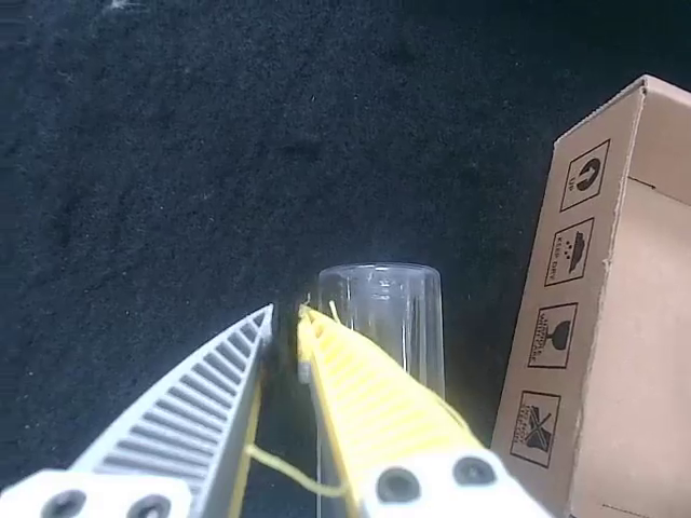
**Would you say pixel (329, 285) lies more than 40 centimeters from where the camera is? Return JSON.**
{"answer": false}

**Looking at this photo, what's the depth of pixel (430, 278) in cm? Return JSON.**
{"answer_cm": 17.4}

**Distance of pixel (329, 285) relative to pixel (160, 198) in cm? Return JSON.**
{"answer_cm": 8.0}

**Pixel (166, 282) to pixel (430, 278), how far in cm? Return JSON.**
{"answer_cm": 10.1}

